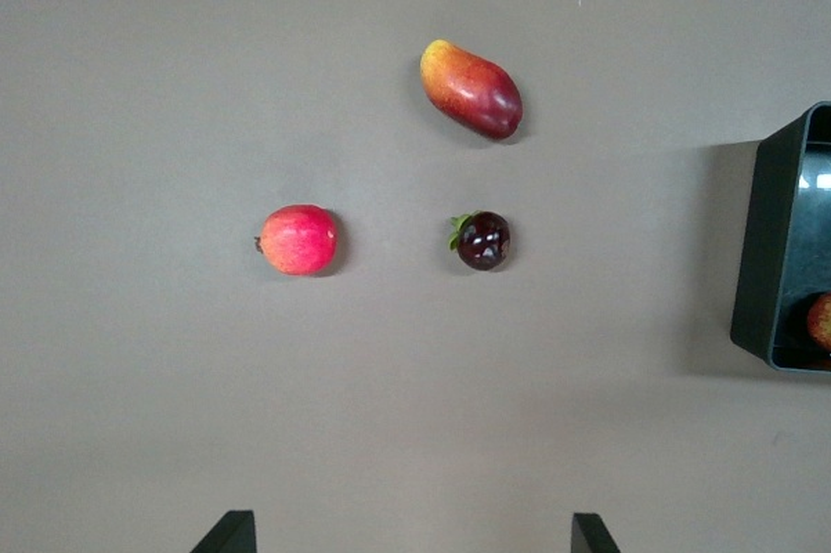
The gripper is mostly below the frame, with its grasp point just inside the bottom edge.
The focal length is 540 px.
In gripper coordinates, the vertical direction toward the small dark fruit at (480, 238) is up.
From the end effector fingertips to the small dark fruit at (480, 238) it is 0.422 m.
